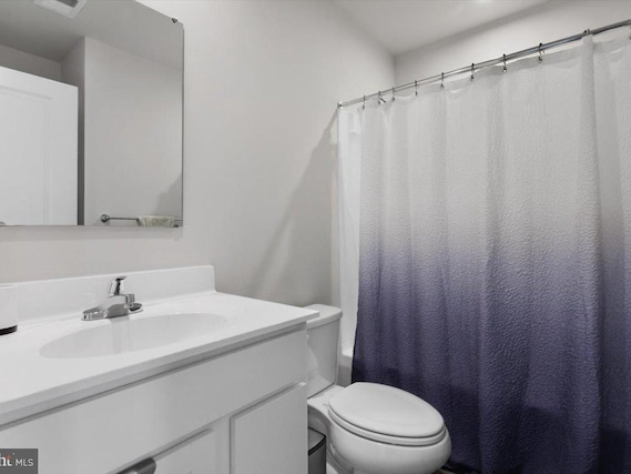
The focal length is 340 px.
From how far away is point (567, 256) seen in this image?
127 cm

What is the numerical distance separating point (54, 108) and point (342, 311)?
1431 mm

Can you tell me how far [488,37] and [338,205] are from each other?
1.51m

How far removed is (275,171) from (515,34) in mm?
1790

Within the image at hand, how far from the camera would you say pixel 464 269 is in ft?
4.95

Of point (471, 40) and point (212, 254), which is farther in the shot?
point (471, 40)

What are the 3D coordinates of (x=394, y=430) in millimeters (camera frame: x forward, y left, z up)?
(1185, -276, -677)

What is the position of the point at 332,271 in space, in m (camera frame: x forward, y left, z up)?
(2.06, -0.10, -0.21)

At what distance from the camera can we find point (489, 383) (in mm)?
1396

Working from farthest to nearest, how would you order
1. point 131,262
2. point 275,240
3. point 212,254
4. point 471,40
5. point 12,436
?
point 471,40 > point 275,240 > point 212,254 > point 131,262 > point 12,436

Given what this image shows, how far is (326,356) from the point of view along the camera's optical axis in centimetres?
157

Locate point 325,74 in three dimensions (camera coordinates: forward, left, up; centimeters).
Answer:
(197, -6, 95)

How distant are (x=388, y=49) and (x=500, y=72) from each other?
137cm

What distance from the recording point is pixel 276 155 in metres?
1.68

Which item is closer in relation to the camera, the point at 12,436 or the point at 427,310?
the point at 12,436

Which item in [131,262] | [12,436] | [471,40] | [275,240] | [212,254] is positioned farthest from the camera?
[471,40]

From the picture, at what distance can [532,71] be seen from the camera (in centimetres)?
133

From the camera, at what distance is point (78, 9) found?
1.07m

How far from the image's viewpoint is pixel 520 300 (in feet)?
4.48

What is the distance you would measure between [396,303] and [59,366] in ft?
4.60

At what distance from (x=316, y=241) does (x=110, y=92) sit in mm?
1171

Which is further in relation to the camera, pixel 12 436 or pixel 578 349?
pixel 578 349

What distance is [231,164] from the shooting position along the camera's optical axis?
1.47 metres
